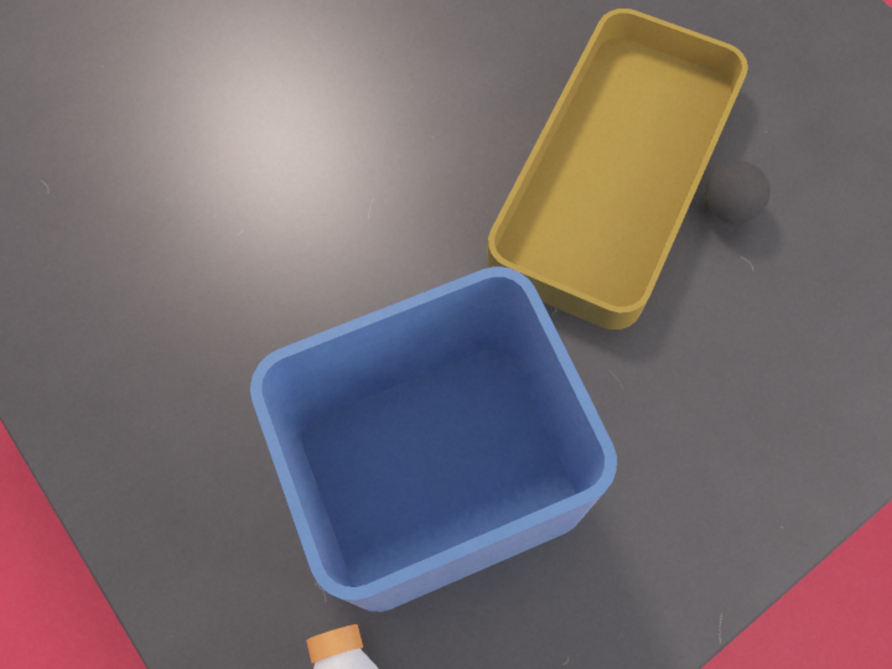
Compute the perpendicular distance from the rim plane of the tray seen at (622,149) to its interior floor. Around 2.7 cm
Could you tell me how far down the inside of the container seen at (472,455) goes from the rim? Around 11.6 cm
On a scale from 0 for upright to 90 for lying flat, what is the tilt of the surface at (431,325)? Around 0 degrees
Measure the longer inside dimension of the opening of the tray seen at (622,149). Around 22.4 cm
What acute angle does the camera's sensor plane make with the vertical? Around 69 degrees
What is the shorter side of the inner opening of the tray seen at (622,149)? Around 10.6 cm
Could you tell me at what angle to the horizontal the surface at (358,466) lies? Around 0 degrees
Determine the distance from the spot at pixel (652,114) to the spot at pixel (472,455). Around 29.1 cm
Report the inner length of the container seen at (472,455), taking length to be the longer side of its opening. Around 14.9 cm
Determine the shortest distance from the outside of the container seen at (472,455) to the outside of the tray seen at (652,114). Around 4.1 cm
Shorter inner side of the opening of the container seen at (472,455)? Around 12.4 cm
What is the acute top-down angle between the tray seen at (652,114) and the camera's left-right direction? Around 64 degrees
